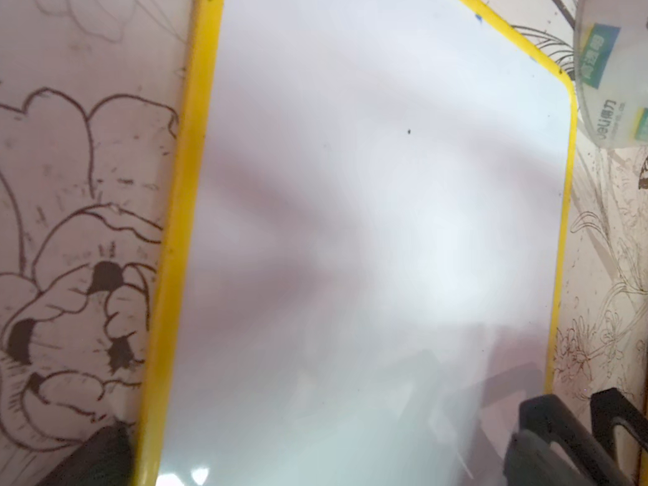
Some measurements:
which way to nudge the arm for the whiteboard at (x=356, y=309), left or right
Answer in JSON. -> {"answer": "right"}
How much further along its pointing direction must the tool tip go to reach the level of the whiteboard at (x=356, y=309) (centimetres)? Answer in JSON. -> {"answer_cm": 4.8}
